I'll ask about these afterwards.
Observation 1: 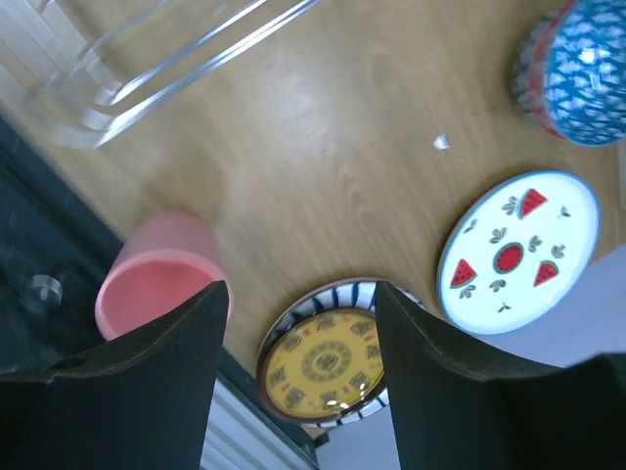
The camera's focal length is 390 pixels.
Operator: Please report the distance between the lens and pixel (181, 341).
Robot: 9.6 cm.
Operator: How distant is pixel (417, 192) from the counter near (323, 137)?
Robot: 11.2 cm.
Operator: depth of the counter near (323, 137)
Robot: 32.7 cm.
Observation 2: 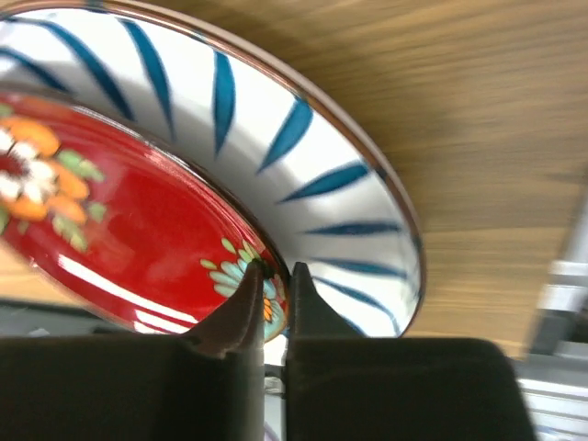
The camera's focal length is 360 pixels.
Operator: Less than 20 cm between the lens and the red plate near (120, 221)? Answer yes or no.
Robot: Yes.
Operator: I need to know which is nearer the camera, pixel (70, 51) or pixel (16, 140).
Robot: Pixel (70, 51).
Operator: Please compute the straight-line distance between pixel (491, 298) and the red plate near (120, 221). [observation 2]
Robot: 17.2 cm.
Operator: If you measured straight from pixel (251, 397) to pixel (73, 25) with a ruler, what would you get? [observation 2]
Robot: 11.2 cm.
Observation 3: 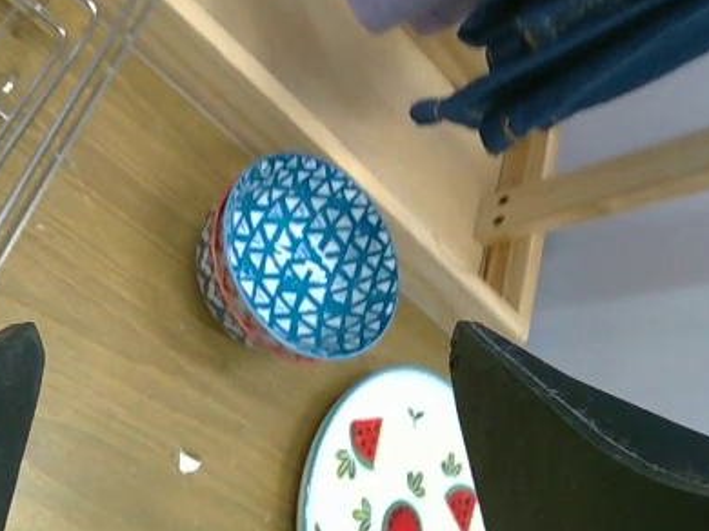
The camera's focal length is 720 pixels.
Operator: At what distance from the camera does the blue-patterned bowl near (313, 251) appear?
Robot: 44.3 cm.
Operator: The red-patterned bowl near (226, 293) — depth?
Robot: 35.9 cm.
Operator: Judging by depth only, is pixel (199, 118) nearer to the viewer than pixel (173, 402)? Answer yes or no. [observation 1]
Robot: No.
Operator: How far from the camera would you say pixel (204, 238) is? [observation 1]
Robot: 28.7 cm.
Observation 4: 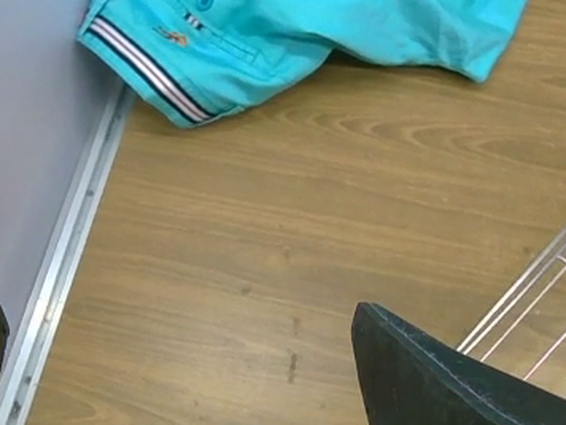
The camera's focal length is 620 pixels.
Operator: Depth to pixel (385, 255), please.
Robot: 52.7 cm.
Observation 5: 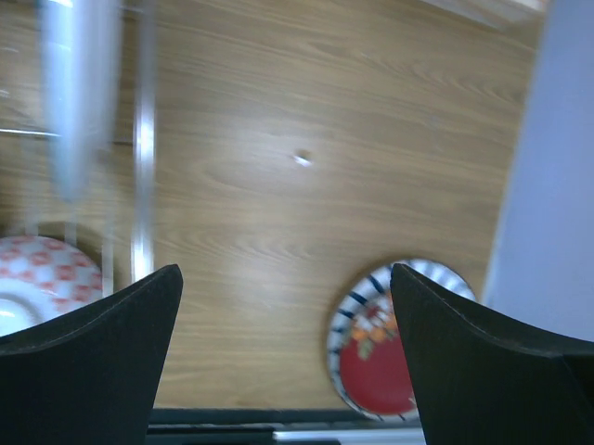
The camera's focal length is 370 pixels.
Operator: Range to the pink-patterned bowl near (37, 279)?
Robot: 27.4 cm.
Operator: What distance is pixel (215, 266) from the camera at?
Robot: 37.6 cm.
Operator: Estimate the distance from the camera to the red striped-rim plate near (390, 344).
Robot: 42.3 cm.
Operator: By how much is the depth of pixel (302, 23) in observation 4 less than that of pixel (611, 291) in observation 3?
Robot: 16.4 cm.
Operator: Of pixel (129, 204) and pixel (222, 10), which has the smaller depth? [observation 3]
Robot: Pixel (129, 204).
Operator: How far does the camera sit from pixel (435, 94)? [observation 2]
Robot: 10.2 cm.
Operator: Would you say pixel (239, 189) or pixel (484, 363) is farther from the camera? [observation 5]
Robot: Pixel (239, 189).
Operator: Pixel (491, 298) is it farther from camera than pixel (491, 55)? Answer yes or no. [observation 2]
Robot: Yes.
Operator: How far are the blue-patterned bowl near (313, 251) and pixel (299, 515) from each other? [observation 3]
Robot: 15.5 cm.
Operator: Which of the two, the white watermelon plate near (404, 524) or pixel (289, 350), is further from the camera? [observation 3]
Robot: The white watermelon plate near (404, 524).
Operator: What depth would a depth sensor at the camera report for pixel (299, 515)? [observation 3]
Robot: 41.4 cm.
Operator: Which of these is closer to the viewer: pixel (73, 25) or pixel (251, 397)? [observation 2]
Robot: Pixel (251, 397).
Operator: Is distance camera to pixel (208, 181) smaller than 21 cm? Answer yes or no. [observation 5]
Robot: No.
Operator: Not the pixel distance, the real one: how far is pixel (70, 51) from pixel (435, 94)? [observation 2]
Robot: 11.1 cm.
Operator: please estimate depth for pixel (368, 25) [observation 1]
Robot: 29.8 cm.
